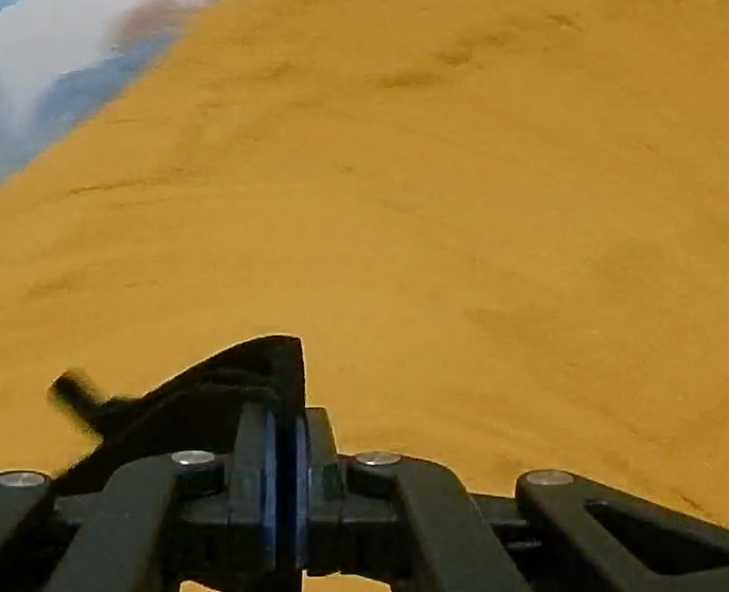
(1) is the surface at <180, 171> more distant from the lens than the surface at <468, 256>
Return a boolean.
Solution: true
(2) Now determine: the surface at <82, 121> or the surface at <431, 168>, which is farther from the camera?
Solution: surface at <82, 121>
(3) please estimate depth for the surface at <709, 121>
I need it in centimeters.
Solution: 74.7
